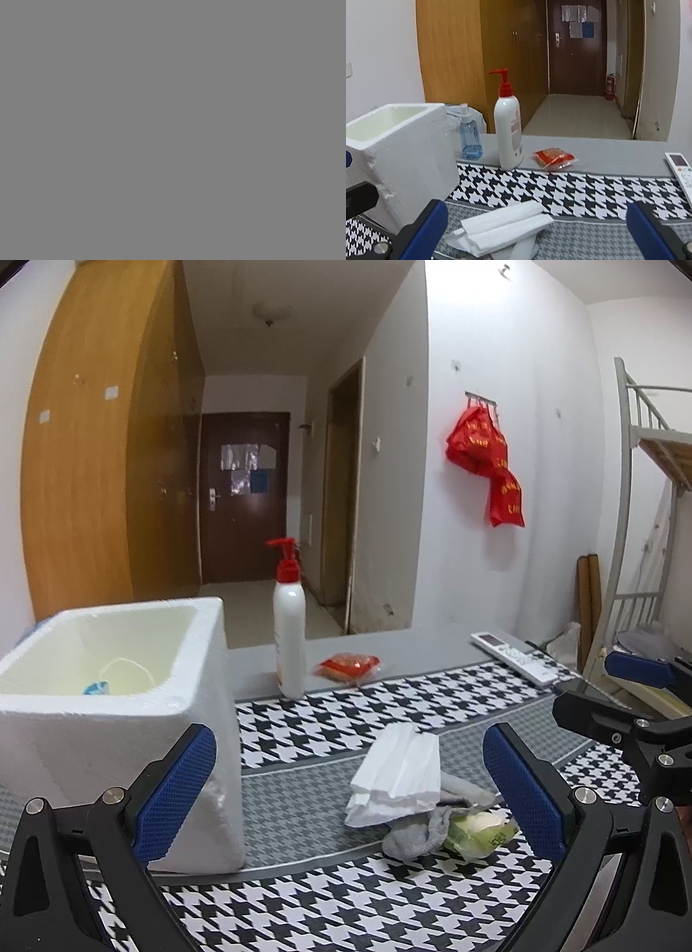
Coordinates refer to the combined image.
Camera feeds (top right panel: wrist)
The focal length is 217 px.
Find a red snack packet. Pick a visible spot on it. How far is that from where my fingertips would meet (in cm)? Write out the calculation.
Where the fingertips would meet: pixel (538, 198), depth ≈ 12.9 cm
Red snack packet: pixel (554, 159), depth ≈ 42.9 cm
Forward = object depth - fingertip depth = 42.9 - 12.9 = 30.0 cm
Right of the fingertips ≈ 3.4 cm
Down from the fingertips ≈ 0.3 cm
Straight-line distance = sqrt(forward^2 + right^2 + down^2) = sqrt(30.0^2 + 3.4^2 + 0.3^2) = 30.2 cm
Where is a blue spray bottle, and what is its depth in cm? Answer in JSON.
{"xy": [470, 134], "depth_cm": 46.6}
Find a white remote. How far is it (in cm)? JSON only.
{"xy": [690, 181], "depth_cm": 33.0}
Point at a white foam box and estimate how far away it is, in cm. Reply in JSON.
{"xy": [402, 153], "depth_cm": 25.4}
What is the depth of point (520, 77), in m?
2.273
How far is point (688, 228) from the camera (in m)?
0.256
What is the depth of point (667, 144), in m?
0.510
